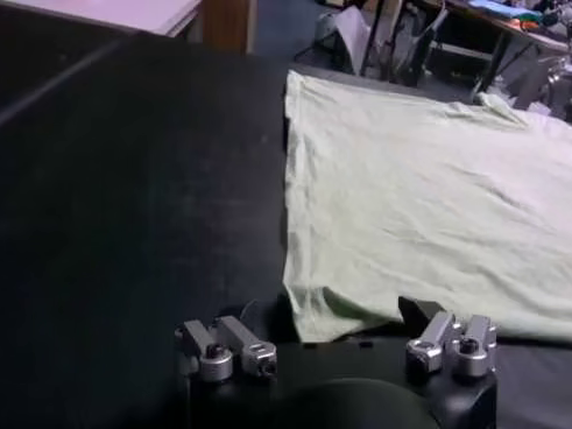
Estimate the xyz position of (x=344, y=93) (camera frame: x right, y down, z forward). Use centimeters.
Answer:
(8.4, -17.2, 54.0)

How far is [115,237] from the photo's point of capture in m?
0.275

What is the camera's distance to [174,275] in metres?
0.256

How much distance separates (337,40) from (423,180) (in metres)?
3.374

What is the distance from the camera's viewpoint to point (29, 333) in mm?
212

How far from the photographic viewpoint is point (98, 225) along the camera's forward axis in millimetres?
281

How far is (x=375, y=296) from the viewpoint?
0.852 feet

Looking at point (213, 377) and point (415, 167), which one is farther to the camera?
point (415, 167)

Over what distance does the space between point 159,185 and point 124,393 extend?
175 mm

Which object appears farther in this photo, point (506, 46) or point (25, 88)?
point (506, 46)

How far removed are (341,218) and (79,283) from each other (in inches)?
7.76

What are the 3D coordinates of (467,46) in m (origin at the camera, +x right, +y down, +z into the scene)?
(1.790, -1.654, 3.615)

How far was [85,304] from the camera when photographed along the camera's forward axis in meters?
0.230

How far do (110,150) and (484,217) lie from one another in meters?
0.357

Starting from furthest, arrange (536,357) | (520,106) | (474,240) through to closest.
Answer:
(520,106) → (474,240) → (536,357)

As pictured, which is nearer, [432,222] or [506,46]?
[432,222]

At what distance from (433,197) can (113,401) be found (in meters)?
0.317

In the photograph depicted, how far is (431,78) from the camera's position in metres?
3.620

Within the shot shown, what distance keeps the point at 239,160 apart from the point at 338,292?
18.2 centimetres

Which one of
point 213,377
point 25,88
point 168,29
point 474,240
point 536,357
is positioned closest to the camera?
point 213,377

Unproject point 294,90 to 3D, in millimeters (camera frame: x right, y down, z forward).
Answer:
(12, -168, 519)

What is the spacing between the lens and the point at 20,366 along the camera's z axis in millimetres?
198

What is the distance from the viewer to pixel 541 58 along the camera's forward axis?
1.483 meters
